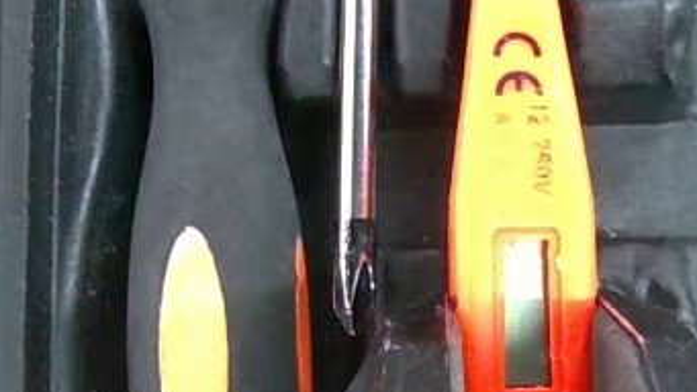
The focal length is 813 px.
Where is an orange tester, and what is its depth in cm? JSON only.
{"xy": [516, 299], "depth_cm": 9.1}
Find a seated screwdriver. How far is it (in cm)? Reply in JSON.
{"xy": [217, 337], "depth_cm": 10.0}
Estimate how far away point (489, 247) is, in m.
0.092
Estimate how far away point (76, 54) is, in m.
0.104
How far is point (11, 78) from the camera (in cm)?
10.0
